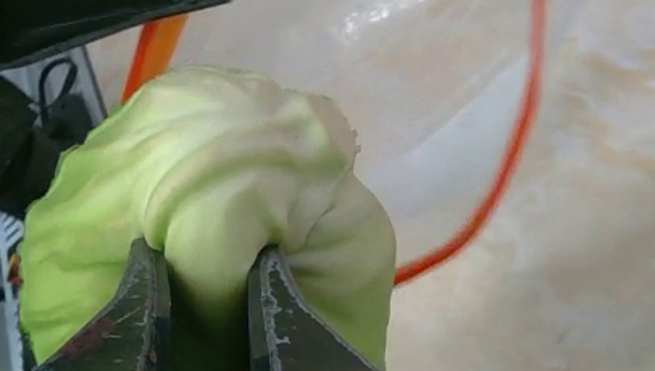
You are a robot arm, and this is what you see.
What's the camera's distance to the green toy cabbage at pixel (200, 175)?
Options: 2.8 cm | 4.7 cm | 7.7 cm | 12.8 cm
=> 12.8 cm
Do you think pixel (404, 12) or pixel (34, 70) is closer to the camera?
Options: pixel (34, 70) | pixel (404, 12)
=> pixel (404, 12)
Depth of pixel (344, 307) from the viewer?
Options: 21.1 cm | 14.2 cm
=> 14.2 cm
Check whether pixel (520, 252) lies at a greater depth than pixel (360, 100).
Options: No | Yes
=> No
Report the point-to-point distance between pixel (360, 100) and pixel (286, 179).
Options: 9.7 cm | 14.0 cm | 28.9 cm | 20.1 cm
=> 28.9 cm
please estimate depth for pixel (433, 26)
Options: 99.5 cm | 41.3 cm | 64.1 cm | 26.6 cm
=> 41.3 cm
